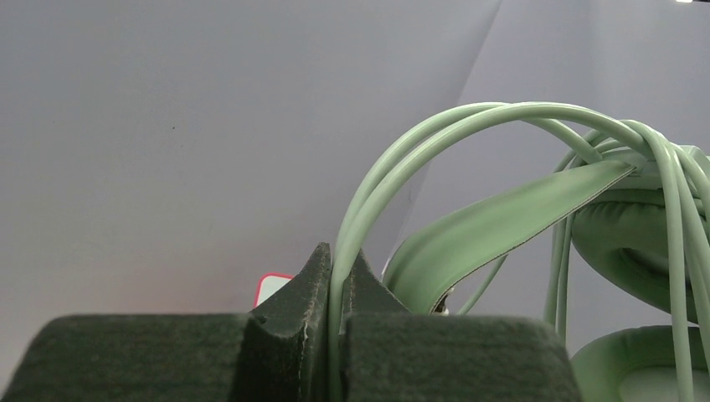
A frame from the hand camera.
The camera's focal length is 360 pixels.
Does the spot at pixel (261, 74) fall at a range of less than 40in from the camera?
Yes.
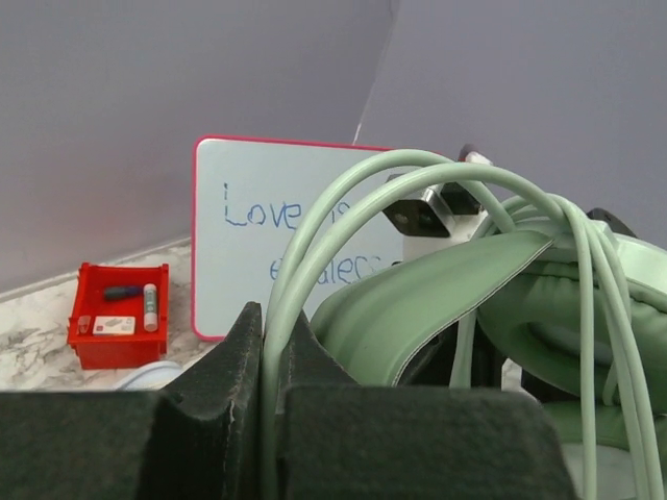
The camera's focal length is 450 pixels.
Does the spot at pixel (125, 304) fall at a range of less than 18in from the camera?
No.
